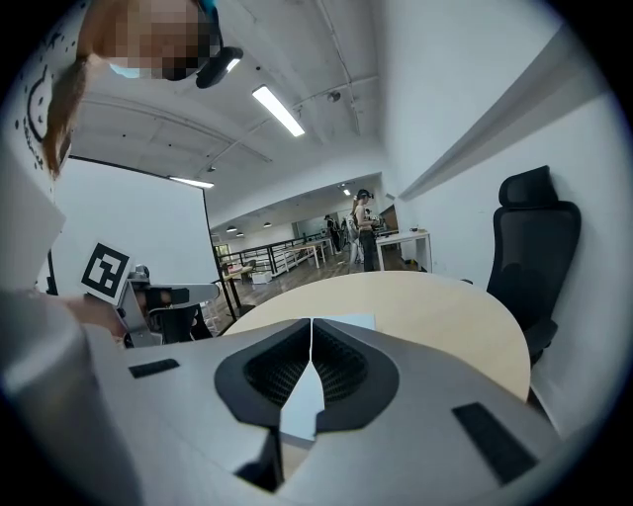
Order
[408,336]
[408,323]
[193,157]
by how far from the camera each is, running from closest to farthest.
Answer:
[408,336]
[408,323]
[193,157]

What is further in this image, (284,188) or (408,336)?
(284,188)

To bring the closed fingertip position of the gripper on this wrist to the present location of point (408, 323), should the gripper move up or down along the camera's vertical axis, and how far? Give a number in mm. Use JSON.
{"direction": "down", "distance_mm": 168}

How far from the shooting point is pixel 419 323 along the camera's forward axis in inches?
13.89

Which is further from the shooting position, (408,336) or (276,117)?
(276,117)

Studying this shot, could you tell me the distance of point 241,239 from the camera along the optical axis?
5492 millimetres

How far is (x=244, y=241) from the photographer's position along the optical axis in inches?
215.80

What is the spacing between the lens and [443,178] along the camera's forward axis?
1151 mm

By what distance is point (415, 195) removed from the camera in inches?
82.05

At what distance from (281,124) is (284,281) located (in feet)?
12.160

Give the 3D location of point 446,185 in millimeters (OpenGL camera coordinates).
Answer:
(1348, 639, -1136)

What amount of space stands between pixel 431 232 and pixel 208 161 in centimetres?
529.9

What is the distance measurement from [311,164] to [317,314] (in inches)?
149.21

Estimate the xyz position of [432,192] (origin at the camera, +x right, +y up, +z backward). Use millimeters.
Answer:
(1479, 697, -1482)

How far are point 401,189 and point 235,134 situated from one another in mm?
3474

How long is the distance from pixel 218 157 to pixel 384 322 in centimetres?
358.9

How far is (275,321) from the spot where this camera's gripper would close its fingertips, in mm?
536

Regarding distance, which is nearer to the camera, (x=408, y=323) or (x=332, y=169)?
(x=408, y=323)

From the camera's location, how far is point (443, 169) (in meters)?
1.102

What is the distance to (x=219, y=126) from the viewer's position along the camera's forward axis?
2084mm

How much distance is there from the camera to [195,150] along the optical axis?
2701mm

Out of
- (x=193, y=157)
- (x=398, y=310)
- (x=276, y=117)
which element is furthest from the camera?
(x=193, y=157)

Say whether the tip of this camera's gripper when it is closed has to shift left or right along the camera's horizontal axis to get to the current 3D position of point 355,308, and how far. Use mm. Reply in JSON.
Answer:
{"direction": "right", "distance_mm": 174}

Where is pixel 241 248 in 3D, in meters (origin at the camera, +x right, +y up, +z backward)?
(-2.743, 0.013, -5.532)

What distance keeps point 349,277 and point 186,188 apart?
1.488m

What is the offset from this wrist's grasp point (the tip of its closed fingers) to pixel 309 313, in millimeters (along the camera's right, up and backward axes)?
(-5, -212, -474)

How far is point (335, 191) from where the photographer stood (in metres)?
5.015
